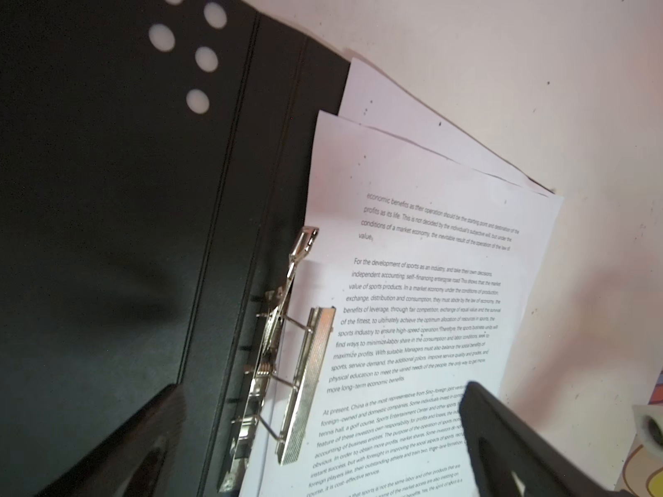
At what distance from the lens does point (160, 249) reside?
0.11 m

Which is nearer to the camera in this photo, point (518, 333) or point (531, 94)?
point (531, 94)

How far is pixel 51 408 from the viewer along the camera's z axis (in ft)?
0.33

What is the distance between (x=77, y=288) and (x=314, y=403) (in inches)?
4.88

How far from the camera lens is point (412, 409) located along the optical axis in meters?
0.20

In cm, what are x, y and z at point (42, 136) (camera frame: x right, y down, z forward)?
(-9.3, -3.4, 8.3)

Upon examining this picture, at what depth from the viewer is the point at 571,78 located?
0.715 feet

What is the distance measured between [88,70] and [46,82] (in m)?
0.01

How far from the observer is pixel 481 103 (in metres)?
0.18

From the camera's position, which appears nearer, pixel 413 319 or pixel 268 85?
pixel 268 85

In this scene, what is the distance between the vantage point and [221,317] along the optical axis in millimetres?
123

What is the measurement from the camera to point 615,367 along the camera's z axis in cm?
39.6

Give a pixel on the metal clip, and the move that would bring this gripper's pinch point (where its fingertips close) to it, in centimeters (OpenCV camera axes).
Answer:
[304,379], offset (-0.6, 0.4, 2.7)

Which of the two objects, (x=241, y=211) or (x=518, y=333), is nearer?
(x=241, y=211)

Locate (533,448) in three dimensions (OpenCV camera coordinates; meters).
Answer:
(0.048, 0.045, 0.070)

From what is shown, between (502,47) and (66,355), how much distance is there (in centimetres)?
26.7

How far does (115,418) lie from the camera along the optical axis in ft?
0.36

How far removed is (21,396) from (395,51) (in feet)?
0.68
